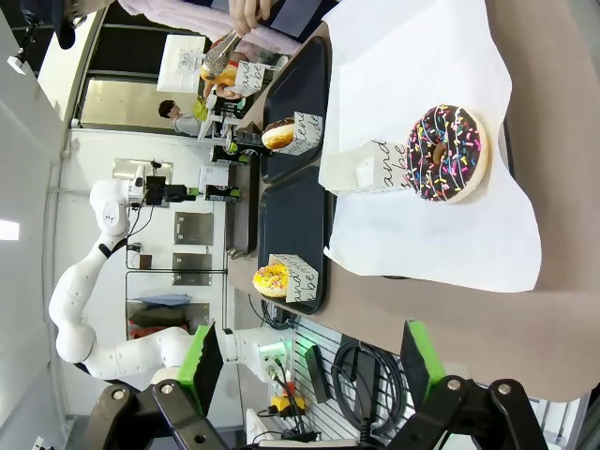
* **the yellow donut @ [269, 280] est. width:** 6 centimeters
